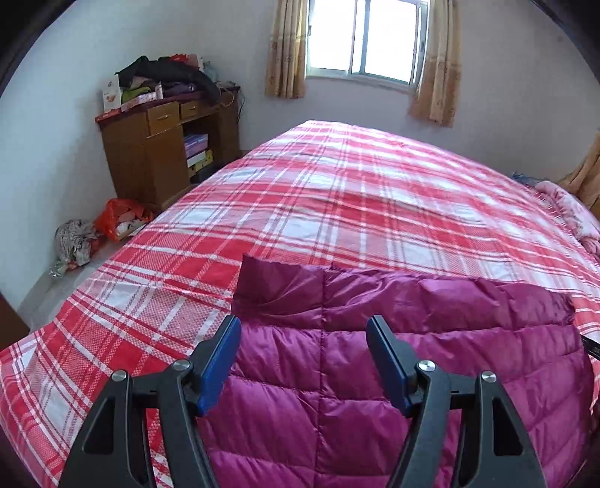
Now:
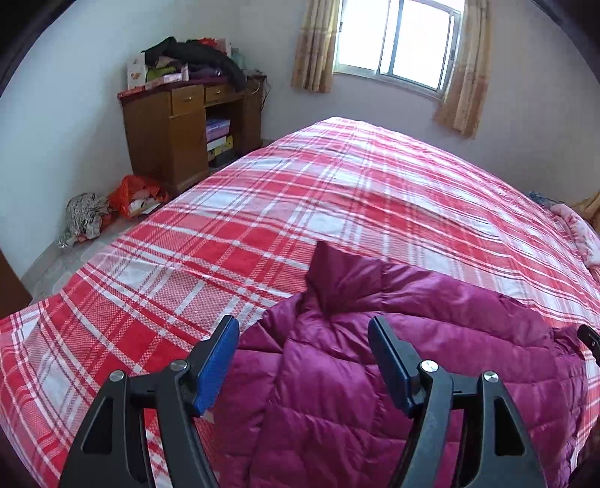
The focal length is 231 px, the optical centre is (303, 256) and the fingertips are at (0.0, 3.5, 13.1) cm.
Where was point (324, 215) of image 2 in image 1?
[299, 220]
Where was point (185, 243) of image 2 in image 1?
[165, 262]
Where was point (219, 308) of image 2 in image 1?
[200, 322]
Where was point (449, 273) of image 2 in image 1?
[430, 264]
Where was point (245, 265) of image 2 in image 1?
[223, 277]
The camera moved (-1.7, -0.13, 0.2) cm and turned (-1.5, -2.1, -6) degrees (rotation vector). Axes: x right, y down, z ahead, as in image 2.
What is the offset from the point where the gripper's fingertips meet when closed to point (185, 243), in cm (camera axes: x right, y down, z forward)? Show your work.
Same point in image 1: (165, 262)
Lens distortion: too large to triangulate
Depth by eye ≈ 24.0 cm
Right of the camera ≈ -13.6 cm
Down from the camera ≈ -1.5 cm
From the fingertips = (right, down, depth) - fingertips = (-13.6, -1.5, 24.0) - (0.0, 3.5, 13.1) = (-13.6, -5.0, 10.9) cm
Would closing now pinch that exact spot? no
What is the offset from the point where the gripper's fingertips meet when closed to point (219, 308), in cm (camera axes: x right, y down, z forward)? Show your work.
Same point in image 1: (200, 322)
Lens distortion: too large to triangulate
Depth by eye ≈ 19.0 cm
Right of the camera ≈ -7.4 cm
Down from the camera ≈ 4.6 cm
From the fingertips = (right, down, depth) - fingertips = (-7.4, 4.6, 19.0) - (0.0, 3.5, 13.1) = (-7.4, 1.1, 5.9) cm
Would closing now pinch that exact spot? no
